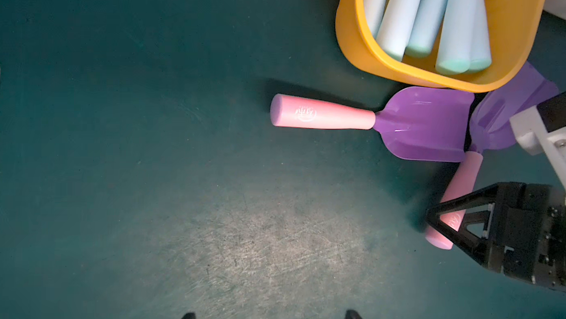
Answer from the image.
If something were placed exactly halfway between the purple shovel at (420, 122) and the pink handle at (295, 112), would it appear to the right of the purple shovel?
(A) no
(B) yes
(A) no
If this image were projected onto a see-through screen, is the purple shovel on the left or right for viewers behind the screen?
(A) right
(B) left
(B) left
